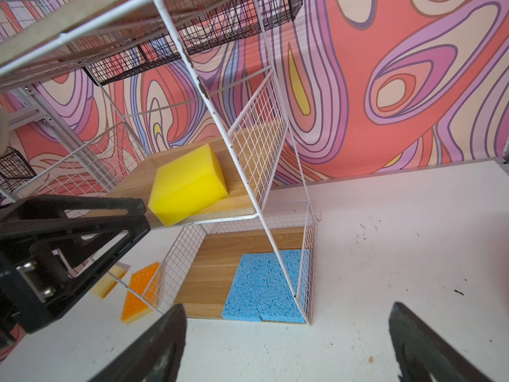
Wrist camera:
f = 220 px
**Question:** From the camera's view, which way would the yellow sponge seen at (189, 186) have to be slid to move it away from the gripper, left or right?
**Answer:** left

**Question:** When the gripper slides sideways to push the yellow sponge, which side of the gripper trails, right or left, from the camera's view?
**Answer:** right

